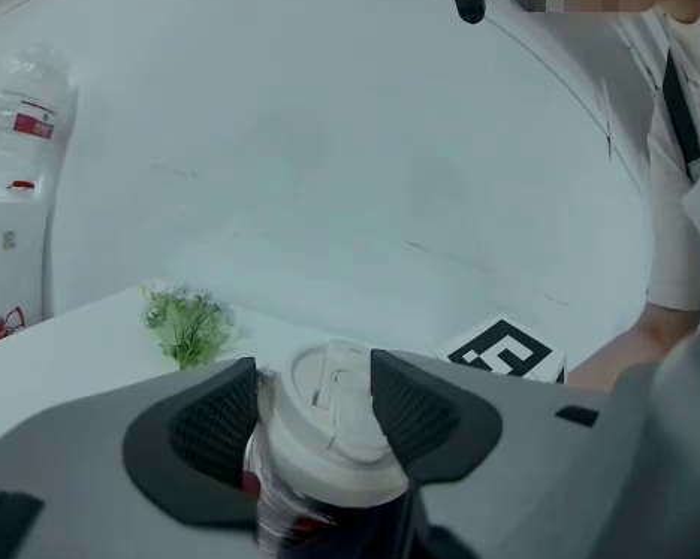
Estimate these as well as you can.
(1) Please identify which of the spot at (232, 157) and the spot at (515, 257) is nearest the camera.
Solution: The spot at (232, 157).
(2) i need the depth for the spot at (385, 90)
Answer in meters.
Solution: 0.55 metres.
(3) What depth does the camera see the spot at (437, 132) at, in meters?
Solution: 0.61 metres.
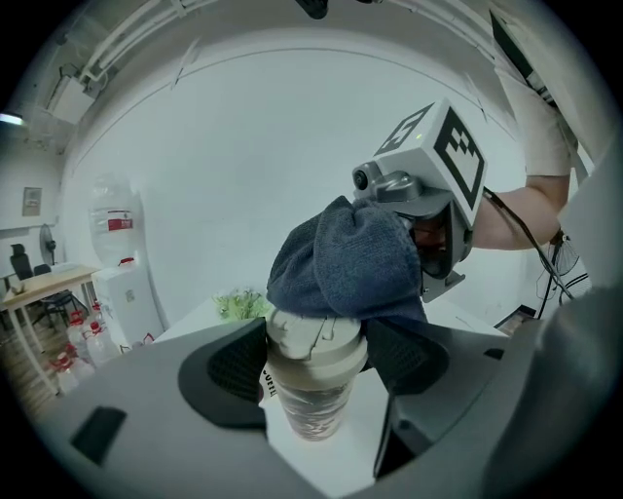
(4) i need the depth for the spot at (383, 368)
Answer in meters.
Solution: 0.06 metres.
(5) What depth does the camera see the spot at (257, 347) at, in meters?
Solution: 0.07 metres.
